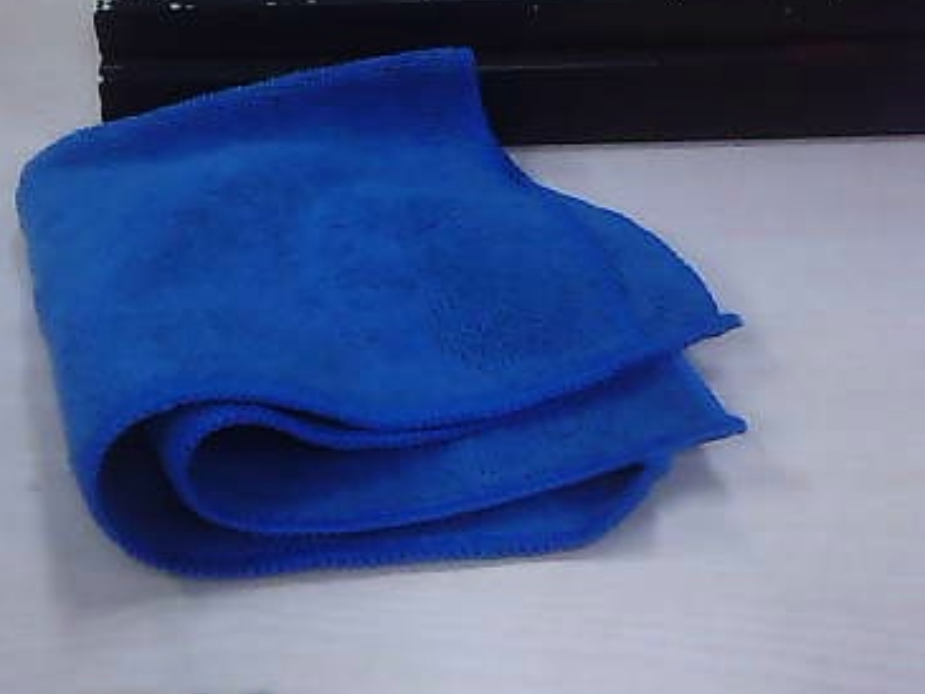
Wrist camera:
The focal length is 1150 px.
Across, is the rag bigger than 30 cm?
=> No.
